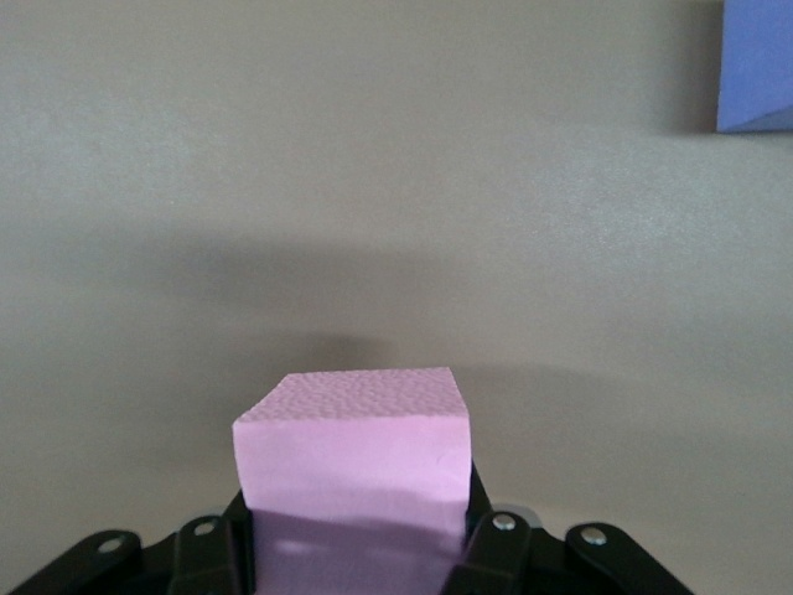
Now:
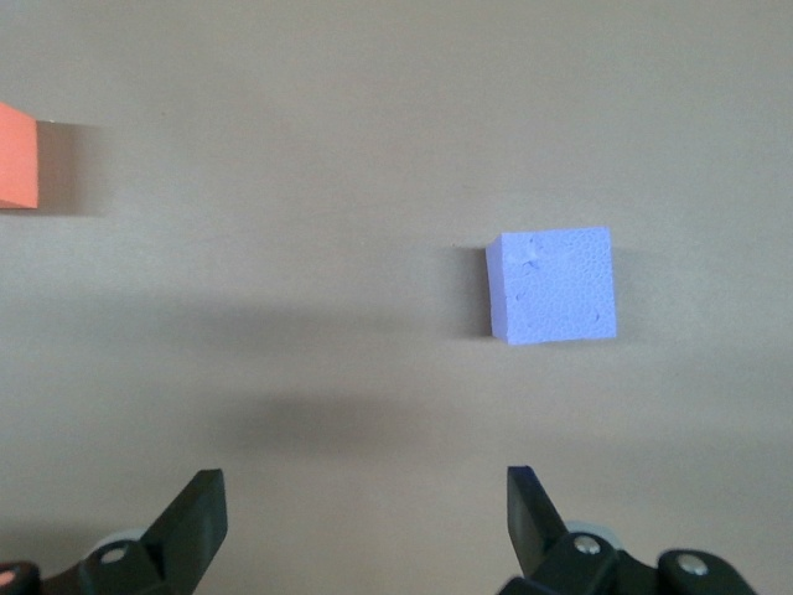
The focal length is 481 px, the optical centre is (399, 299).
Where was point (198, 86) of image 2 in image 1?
out of view
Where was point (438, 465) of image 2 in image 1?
[614, 310]
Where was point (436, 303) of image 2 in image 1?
[638, 83]
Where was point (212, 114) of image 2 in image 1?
out of view
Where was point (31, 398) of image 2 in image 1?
[82, 198]
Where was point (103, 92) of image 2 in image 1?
out of view
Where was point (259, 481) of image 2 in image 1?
[373, 318]
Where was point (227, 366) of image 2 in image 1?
[337, 162]
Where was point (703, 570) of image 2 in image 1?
on the gripper
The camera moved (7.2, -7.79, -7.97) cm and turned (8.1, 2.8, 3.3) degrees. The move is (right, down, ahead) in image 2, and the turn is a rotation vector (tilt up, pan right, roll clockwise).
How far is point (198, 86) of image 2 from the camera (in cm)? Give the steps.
Same point in image 1: out of view, so can't triangulate
Depth by eye ≈ 33.1 cm
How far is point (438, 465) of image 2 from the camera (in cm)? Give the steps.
Same point in image 1: (614, 310)
Lens distortion: small
With the camera's turn undone = (614, 310) rotated by (-8.1, -2.8, -3.3) degrees = (591, 366)
Shift in x = 591 - 438 = 153 px
Pixels from centre = 591 - 399 = 192 px
Depth = (focal length × move right - pixels from centre × move ahead) / shift = (481 × 7.2 - 192 × (-7.97)) / 153 = (3463.2 - (-1530.24)) / 153 = 4993.44 / 153 = 32.6 cm
